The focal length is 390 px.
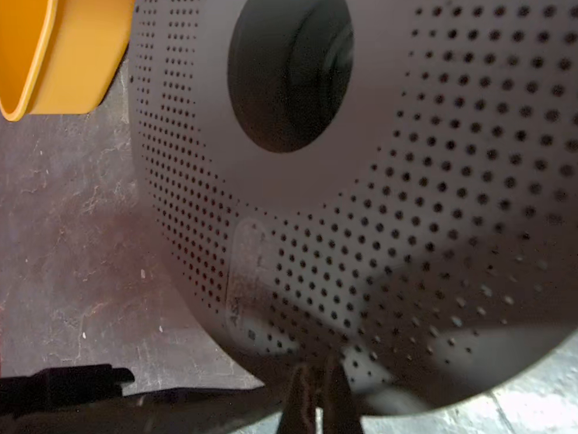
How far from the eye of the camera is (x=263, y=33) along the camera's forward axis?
135 mm

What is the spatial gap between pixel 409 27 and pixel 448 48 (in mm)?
12

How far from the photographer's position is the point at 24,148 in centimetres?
52.7

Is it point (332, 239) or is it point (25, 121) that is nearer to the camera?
point (332, 239)

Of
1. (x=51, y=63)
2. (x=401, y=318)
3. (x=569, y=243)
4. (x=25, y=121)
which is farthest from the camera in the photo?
(x=25, y=121)

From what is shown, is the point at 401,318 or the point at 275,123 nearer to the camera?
the point at 401,318

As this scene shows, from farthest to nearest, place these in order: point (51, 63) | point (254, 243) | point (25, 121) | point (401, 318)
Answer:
point (25, 121)
point (51, 63)
point (254, 243)
point (401, 318)

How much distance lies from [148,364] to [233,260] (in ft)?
0.760

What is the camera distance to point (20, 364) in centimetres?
59.0

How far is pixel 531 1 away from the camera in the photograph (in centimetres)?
7.1

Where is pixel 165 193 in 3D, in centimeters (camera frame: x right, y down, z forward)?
(-5.2, -1.0, 17.1)

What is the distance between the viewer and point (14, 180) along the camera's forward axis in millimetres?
565

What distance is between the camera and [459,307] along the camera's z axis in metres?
0.089

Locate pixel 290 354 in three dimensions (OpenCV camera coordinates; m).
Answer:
(0.001, 0.039, 0.129)

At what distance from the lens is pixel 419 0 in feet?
0.283

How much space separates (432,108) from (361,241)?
37mm

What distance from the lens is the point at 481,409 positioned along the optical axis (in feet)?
0.511

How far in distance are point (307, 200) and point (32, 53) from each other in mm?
396

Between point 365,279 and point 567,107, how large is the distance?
59mm

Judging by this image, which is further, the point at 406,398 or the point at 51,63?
the point at 51,63

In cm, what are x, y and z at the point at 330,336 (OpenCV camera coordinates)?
(1.2, 3.1, 11.7)

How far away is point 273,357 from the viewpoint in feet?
0.441

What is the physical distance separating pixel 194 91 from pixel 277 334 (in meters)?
0.088
